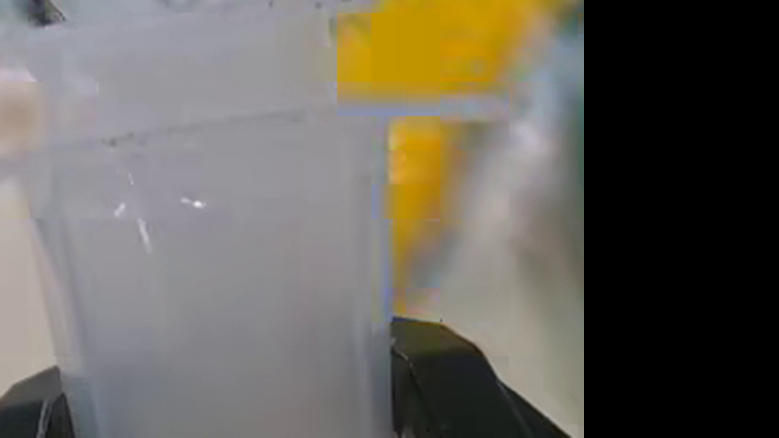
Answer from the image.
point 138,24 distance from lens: 7.8 centimeters.
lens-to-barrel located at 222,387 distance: 7.7 centimeters.
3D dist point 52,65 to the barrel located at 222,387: 3.3 centimeters.
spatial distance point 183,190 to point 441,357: 2.8 centimeters.
